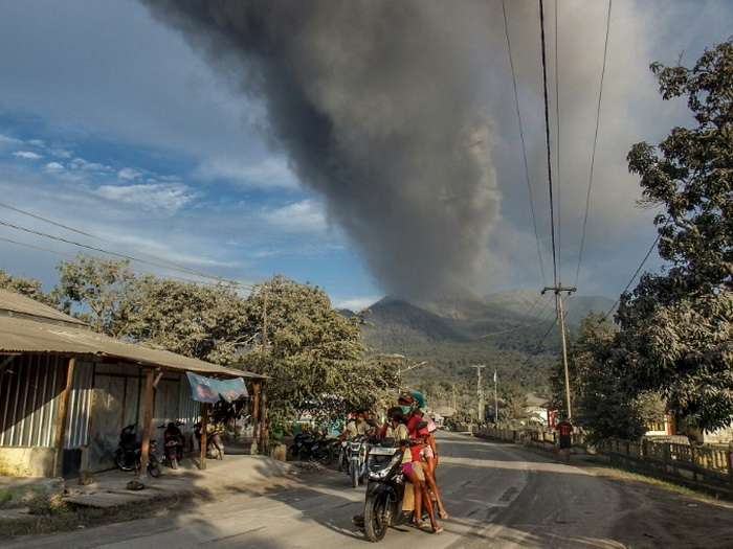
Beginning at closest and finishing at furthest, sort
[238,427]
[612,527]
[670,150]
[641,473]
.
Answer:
1. [612,527]
2. [670,150]
3. [641,473]
4. [238,427]

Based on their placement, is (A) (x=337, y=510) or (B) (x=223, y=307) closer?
(A) (x=337, y=510)

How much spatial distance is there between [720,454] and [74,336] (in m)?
16.6

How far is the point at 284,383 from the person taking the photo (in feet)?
62.3

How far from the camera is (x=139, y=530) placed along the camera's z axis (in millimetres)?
7543

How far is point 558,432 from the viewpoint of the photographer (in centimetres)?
2264

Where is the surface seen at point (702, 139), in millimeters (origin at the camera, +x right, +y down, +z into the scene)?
(8383, -3374, 13359)

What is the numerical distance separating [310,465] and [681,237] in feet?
40.7

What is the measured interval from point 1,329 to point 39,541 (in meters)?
6.07

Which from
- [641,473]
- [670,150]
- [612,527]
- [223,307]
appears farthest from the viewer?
[223,307]

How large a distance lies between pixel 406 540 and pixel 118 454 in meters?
9.58

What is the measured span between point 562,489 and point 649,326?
4314 millimetres

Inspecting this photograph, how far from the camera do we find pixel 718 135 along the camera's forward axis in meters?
13.1

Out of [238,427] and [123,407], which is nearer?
[123,407]

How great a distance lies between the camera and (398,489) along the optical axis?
7.49 metres

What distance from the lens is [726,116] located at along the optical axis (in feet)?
43.1

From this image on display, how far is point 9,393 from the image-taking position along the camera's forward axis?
12.3 meters

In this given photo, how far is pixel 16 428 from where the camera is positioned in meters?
12.2

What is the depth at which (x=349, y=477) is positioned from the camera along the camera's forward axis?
15.1m

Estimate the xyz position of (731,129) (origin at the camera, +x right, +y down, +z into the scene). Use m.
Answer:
(8.66, -3.45, 12.70)

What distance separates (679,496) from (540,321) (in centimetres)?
3692

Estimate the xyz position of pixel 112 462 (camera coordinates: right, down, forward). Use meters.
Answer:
(-6.65, 4.93, 14.00)
